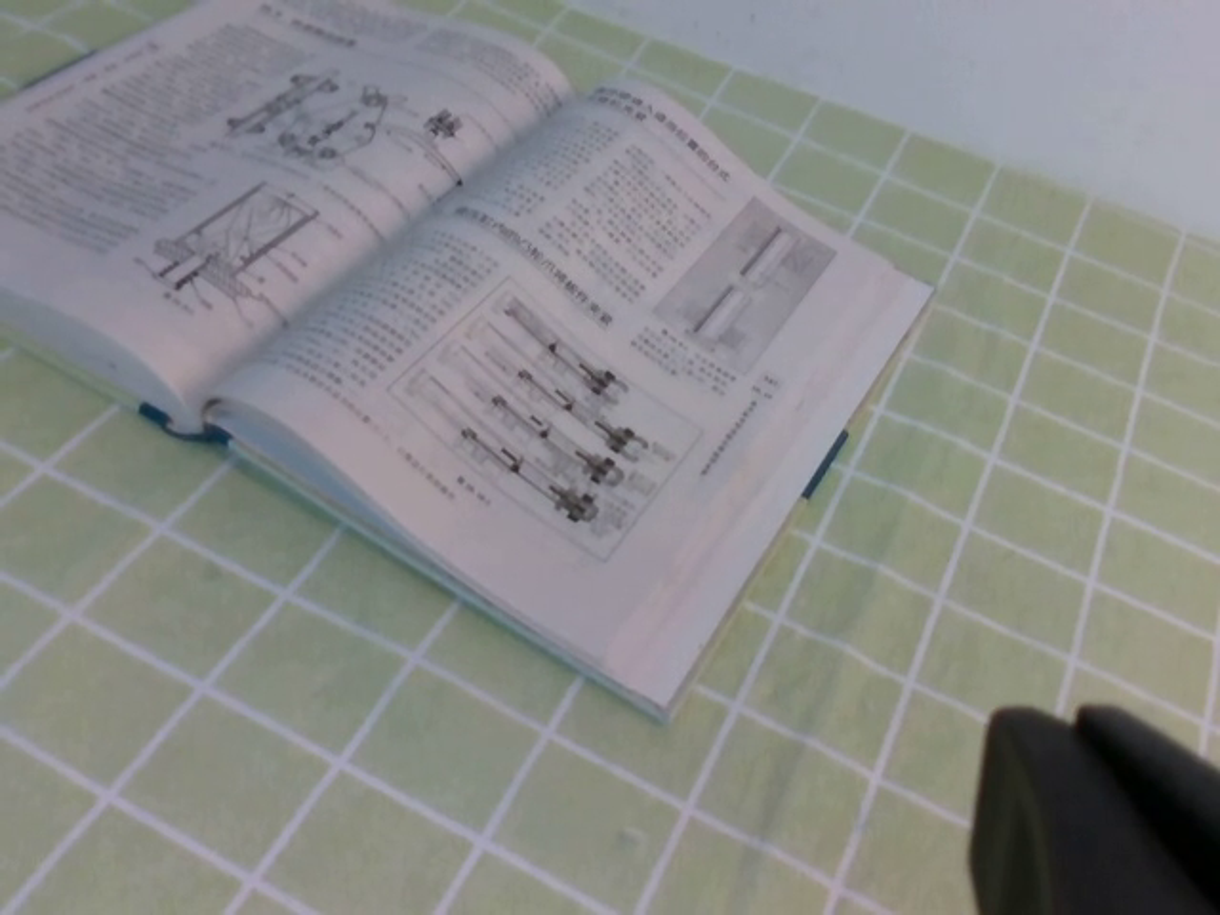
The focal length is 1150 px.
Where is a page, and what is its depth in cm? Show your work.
Pixel: (595, 357)
Endpoints: (408, 238), (796, 494)
Span in the image = √((796 - 408)² + (494 - 238)²) = 465 px
Real span ≈ 17.7 cm
Distance from the camera = focal length · real span / span in the image = 1150 · 17.7 / 465 = 43.8 cm
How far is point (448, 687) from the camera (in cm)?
36.1
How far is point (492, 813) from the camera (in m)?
0.34
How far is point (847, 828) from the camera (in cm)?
35.3
